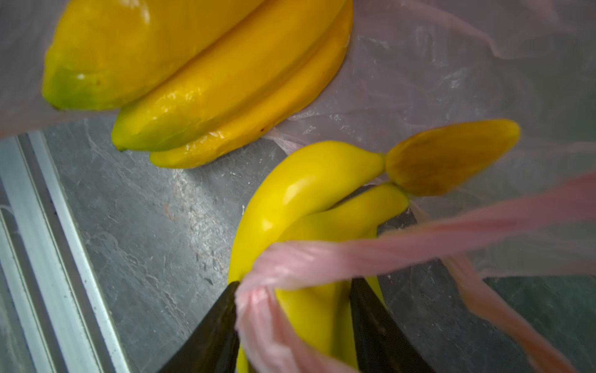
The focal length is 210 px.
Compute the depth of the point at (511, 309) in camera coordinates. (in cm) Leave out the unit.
15.1
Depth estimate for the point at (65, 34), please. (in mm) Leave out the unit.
76
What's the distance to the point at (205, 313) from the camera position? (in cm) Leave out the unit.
15.1
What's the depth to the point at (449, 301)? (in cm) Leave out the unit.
15.1
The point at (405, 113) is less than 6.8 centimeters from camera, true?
no
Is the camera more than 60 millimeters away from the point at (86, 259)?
yes
